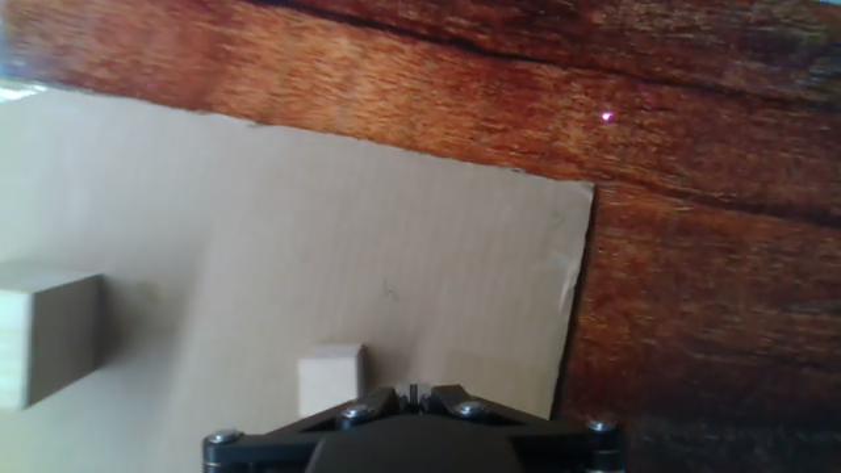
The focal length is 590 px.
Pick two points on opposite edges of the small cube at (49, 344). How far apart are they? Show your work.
Physical span ≈ 7.0 cm
Opposite edges: (49, 267), (49, 394)
Apparent span = 394 - 267 = 127 px
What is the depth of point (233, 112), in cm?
33.8
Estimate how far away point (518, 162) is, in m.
0.337
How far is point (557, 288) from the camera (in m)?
0.335
